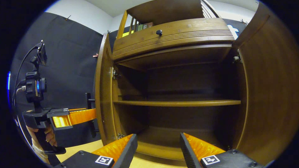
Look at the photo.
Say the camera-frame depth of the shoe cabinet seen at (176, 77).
68.6 cm
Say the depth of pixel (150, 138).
55.0 cm
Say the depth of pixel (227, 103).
22.6 cm
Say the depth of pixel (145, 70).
75.1 cm
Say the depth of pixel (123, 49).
45.1 cm
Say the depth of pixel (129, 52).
42.7 cm
